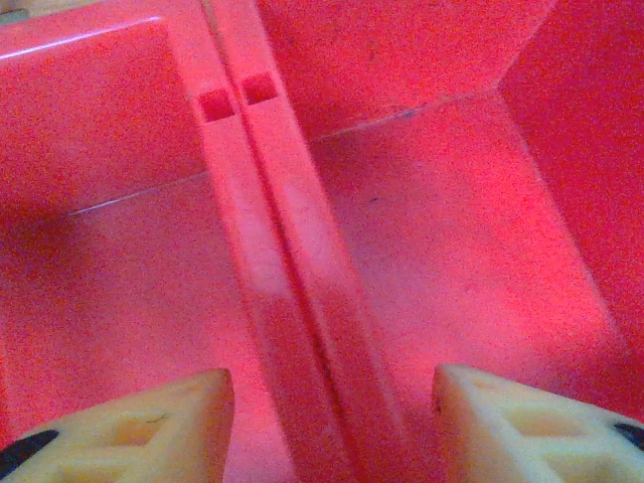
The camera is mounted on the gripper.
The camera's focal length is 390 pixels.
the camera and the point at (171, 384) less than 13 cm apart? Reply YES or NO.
YES.
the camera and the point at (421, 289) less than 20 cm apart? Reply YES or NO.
YES.
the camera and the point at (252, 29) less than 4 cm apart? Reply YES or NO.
NO.
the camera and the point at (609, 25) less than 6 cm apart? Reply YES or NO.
NO.
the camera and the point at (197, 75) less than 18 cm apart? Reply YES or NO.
YES.
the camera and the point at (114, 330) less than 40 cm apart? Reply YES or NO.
YES.
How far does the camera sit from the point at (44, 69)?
8.7 cm.
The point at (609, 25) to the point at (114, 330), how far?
19.4 cm.
